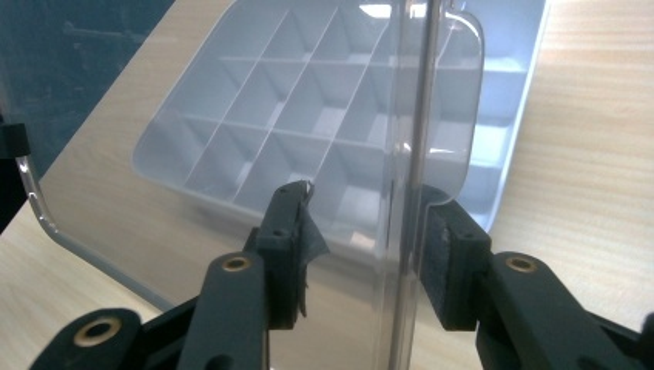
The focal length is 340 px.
pixel (579, 219) distance to camera (inches) ... 9
Distance (pixel (480, 162), pixel (563, 195)) (inches) ... 2
the table at pixel (593, 154) depth (from camera) (inches) ... 9
the table at pixel (593, 154) / pixel (586, 34) distance (inches) ... 5
pixel (585, 145) distance from lens (inches) ... 10
sensor-to-pixel (628, 57) distance (inches) ... 10
